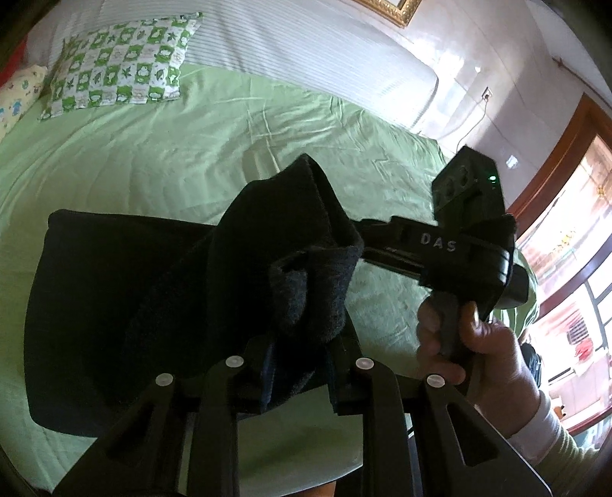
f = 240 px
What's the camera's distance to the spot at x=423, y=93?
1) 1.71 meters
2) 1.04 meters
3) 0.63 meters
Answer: 3)
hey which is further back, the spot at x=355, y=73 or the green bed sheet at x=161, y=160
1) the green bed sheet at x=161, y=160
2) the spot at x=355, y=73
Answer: 2)
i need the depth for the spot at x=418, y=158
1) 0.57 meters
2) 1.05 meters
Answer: 1)
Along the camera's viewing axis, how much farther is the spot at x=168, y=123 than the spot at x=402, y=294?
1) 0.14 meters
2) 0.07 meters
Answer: 2)
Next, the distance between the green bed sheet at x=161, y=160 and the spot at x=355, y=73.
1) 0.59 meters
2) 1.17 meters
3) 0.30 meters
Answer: 1)
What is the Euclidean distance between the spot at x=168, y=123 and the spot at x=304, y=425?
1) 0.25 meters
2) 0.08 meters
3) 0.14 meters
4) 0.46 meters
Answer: 4)
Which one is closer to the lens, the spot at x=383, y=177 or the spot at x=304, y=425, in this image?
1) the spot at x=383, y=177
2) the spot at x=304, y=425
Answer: 2)
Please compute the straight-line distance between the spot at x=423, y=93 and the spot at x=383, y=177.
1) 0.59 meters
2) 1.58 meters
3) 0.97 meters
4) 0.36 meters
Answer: 1)
